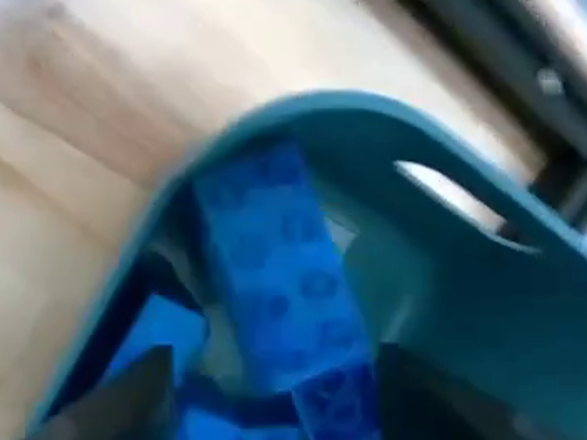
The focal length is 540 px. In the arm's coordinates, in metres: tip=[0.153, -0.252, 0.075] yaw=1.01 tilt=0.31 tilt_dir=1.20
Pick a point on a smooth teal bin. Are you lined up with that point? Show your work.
Smooth teal bin: at (521, 315)
Going straight down, the gripper lands at: (185, 274)
Gap right in the picture ≈ 0.094 m
Gap up in the picture ≈ -0.009 m
Picture right, in the arm's axes = (cos(yaw), sin(yaw)) = (cos(1.01), sin(1.01)) = (0.532, 0.847)
Picture up, in the arm's axes = (-sin(yaw), cos(yaw)) = (-0.847, 0.532)
Move = gap right · picture right + gap up · picture up = 0.094 · (0.532, 0.847) + (-0.009) · (-0.847, 0.532) = (0.058, 0.075) m
Goal = tip + move = (0.153, -0.252) + (0.058, 0.075) = (0.211, -0.177) m
Length of the move = √(0.058² + 0.075²) = 0.095 m
Lined up (within 0.02 m)? 0.095 ≥ 0.02, so no
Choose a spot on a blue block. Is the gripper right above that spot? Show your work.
Blue block: at (272, 259)
Going straight down, the gripper lands at: (185, 274)
Gap right in the picture ≈ 0.012 m
Gap up in the picture ≈ 0.016 m
Picture right, in the arm's axes = (cos(yaw), sin(yaw)) = (cos(1.01), sin(1.01)) = (0.532, 0.847)
Picture up, in the arm's axes = (-sin(yaw), cos(yaw)) = (-0.847, 0.532)
Move = gap right · picture right + gap up · picture up = 0.012 · (0.532, 0.847) + 0.016 · (-0.847, 0.532) = (-0.007, 0.019) m
Goal = tip + move = (0.153, -0.252) + (-0.007, 0.019) = (0.146, -0.233) m
Length of the move = √((-0.007)² + 0.019²) = 0.02025 m
Lined up (within 0.02 m)? 0.02025 ≥ 0.02, so no
